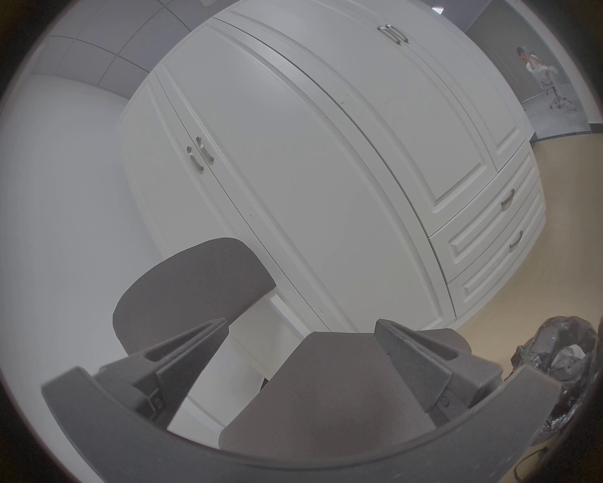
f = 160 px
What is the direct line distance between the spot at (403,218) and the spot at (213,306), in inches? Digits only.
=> 20.2
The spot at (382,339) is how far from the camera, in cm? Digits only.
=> 8.3
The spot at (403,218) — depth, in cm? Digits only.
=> 39.0
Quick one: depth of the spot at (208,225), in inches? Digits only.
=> 18.4
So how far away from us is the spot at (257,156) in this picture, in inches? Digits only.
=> 16.0
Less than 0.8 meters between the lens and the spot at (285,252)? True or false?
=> True.
